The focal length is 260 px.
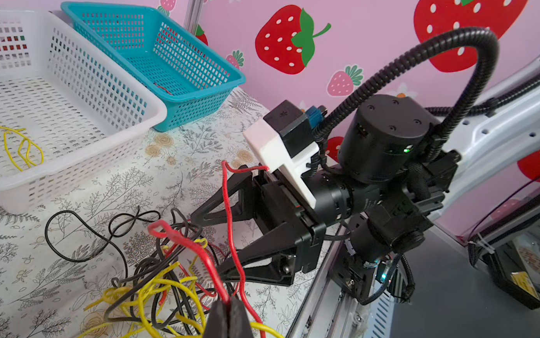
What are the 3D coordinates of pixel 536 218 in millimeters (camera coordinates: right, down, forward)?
(554, 95, 654)

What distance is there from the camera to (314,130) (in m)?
0.21

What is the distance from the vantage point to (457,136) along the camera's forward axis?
31.0 cm

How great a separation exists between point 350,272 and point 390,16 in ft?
1.75

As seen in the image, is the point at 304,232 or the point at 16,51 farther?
the point at 16,51

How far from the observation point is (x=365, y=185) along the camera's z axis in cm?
27.6

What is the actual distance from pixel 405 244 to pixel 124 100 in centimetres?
51.7

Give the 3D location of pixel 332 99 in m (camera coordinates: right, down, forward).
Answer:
(0.168, -0.182, 0.769)

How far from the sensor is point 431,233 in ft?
2.36

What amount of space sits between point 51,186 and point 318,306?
1.346 ft

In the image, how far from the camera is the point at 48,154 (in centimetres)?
35.3

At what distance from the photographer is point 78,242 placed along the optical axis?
0.30 metres

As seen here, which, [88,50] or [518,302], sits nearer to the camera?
[88,50]

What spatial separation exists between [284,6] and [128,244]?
68.9 cm

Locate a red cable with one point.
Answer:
(202, 255)

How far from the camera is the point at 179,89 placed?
0.64 m

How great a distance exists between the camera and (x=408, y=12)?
2.052ft
